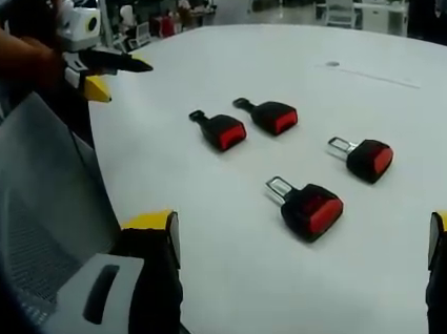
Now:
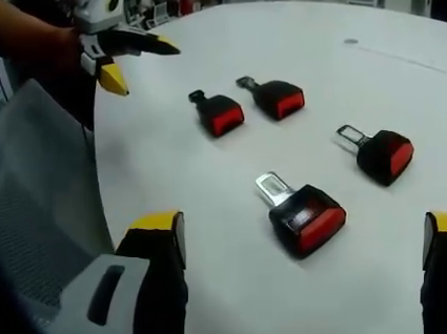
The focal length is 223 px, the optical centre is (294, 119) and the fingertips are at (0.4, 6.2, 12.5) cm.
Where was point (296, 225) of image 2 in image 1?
[306, 214]
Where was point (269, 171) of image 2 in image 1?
[275, 176]
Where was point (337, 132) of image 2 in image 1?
[327, 143]
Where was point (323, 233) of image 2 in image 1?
[327, 220]
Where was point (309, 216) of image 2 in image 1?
[316, 206]
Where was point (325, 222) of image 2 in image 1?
[328, 210]
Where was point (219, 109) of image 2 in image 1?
[222, 127]
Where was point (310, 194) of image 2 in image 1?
[313, 190]
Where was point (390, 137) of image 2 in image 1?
[373, 144]
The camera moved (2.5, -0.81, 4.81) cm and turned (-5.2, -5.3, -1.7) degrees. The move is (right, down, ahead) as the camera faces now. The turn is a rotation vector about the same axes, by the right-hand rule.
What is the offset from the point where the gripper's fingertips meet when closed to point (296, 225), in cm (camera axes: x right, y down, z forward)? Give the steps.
In image 1: (306, 214)
Lens distortion: small
Corrected for the turn = (306, 214) rotated by (5.2, 5.3, 1.7) degrees = (324, 192)
Parallax in y = 192 - 225 = -33 px
Pixels from centre = 192 - 119 = 73 px
Depth = (focal length · move down - pixels from centre · move ahead) / parallax = (223 · (-0.81) - 73 · 4.81) / (-33) = (-180.63 - 351.13) / (-33) = -531.76 / (-33) = 16.1 cm
Right of the camera ≈ 0.1 cm
Down from the camera ≈ 8.4 cm
Offset = (right, down, depth) - fingertips = (0.1, 8.4, 16.1) - (0.4, 6.2, 12.5) = (-0.3, 2.2, 3.6) cm
Between the fingers? no
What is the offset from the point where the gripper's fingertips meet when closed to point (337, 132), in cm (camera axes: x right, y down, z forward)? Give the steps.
In image 1: (327, 143)
Lens distortion: small
Corrected for the turn = (327, 143) rotated by (5.2, 5.3, 1.7) degrees = (348, 124)
Parallax in x = 348 - 337 = 11 px
Pixels from centre = 348 - 294 = 54 px
Depth = (focal length · move right - pixels from centre · move ahead) / parallax = (223 · 2.5 - 54 · 4.81) / 11 = (557.5 - 259.74) / 11 = 297.76 / 11 = 27.1 cm
Right of the camera = (x - centre x) · depth / focal length = (337 - 294) · 27.1 / 223 = 5.2 cm
Down from the camera = (y - centre y) · depth / focal length = (132 - 119) · 27.1 / 223 = 1.6 cm
Offset = (right, down, depth) - fingertips = (5.2, 1.6, 27.1) - (0.4, 6.2, 12.5) = (4.8, -4.6, 14.6) cm
Between the fingers? no
